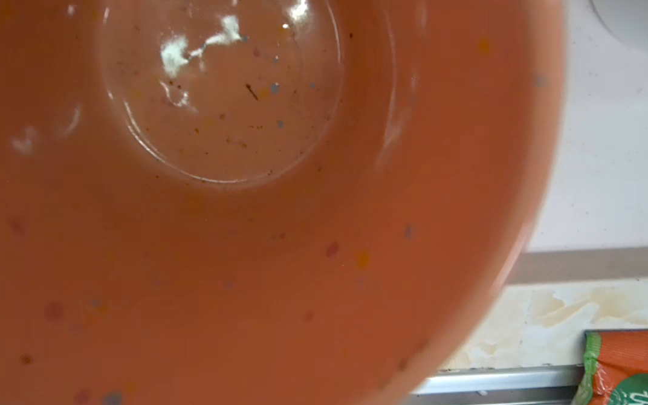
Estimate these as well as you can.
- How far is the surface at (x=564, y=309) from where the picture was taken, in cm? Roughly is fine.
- 18 centimetres
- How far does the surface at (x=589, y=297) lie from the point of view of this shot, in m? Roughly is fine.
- 0.18 metres
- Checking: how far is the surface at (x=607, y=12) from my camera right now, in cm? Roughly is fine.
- 13 centimetres
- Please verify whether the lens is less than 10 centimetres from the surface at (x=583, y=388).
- Nope
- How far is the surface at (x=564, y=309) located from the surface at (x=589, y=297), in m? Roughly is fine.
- 0.01 metres
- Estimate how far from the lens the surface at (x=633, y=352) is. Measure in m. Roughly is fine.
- 0.19 metres
